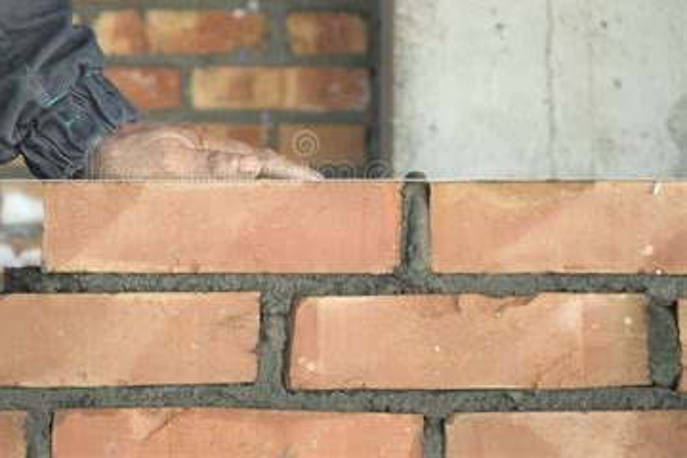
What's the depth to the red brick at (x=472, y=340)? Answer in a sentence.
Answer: Measured from the camera, the red brick at (x=472, y=340) is 4.8 ft away.
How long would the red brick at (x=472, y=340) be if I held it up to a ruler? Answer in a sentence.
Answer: The longest measurement of the red brick at (x=472, y=340) is around 0.8 ft.
